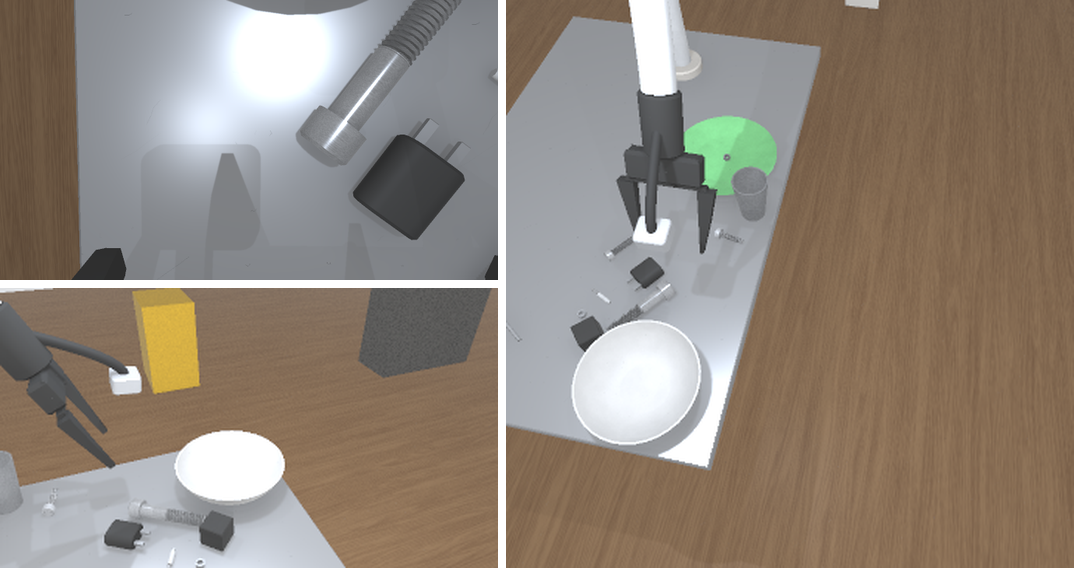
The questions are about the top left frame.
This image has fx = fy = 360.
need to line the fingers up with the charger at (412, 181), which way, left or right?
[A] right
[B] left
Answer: [A]
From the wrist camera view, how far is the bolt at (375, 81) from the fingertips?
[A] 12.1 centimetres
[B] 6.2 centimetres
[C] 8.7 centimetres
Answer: [A]
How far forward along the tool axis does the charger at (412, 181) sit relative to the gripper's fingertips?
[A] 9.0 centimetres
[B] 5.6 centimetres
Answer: [A]
